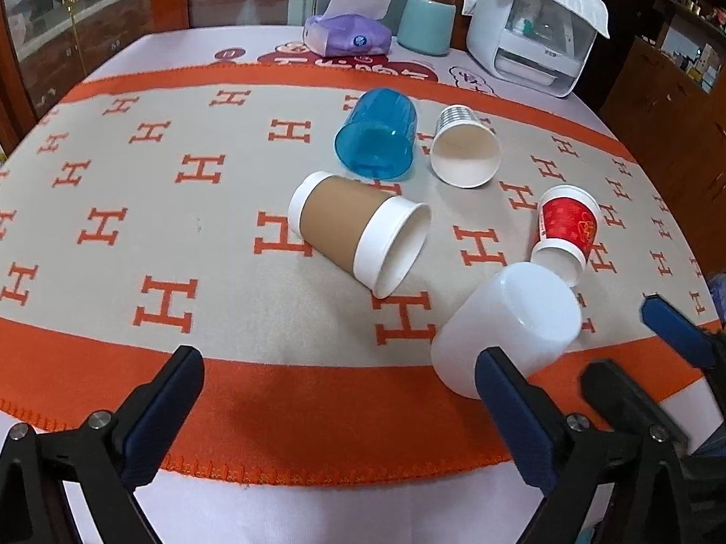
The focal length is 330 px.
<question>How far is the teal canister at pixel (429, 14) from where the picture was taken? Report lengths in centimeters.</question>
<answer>~50.2 centimeters.</answer>
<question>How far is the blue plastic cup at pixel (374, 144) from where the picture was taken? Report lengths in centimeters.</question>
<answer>~28.6 centimeters.</answer>
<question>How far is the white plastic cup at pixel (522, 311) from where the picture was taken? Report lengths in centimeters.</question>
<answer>~14.0 centimeters.</answer>
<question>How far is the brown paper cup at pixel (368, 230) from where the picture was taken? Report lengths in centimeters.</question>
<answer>~19.5 centimeters.</answer>
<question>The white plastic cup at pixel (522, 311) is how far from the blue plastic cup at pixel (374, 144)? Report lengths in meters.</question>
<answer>~0.201 meters.</answer>
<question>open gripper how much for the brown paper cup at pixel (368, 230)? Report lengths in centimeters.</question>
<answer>~5.7 centimeters.</answer>
